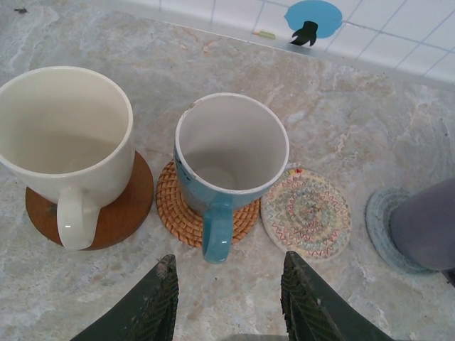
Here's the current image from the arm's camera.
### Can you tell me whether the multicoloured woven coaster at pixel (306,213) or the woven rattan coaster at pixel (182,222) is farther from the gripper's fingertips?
the multicoloured woven coaster

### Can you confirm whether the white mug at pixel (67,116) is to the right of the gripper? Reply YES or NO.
NO

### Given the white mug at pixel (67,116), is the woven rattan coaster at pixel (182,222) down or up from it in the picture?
down

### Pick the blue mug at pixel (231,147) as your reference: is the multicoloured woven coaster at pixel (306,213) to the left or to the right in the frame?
right

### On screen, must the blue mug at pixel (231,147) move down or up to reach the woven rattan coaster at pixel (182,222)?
down

